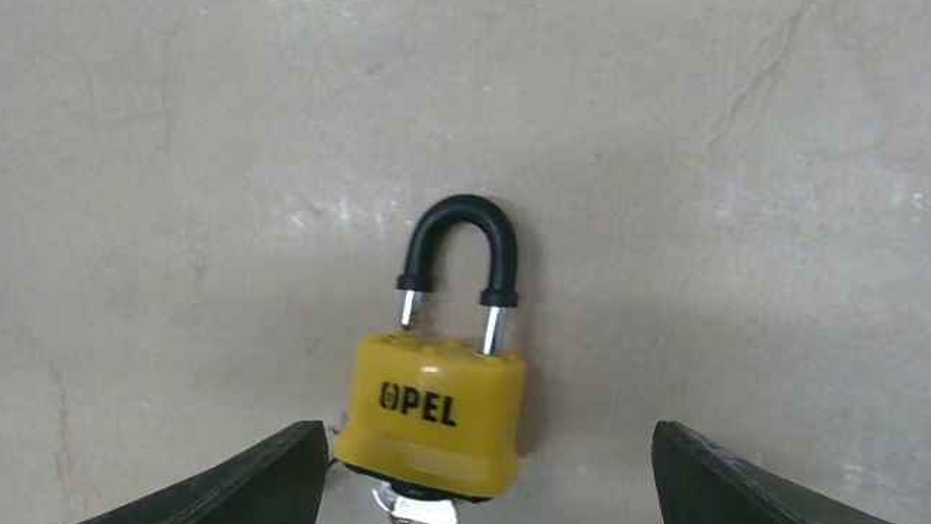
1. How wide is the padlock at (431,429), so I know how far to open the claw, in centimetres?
4.1 centimetres.
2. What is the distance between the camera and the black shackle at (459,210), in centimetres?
16.8 centimetres.
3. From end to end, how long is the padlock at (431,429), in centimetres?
8.1 centimetres.
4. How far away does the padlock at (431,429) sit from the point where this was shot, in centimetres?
16.0 centimetres.
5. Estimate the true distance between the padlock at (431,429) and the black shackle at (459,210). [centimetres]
5.9 centimetres.
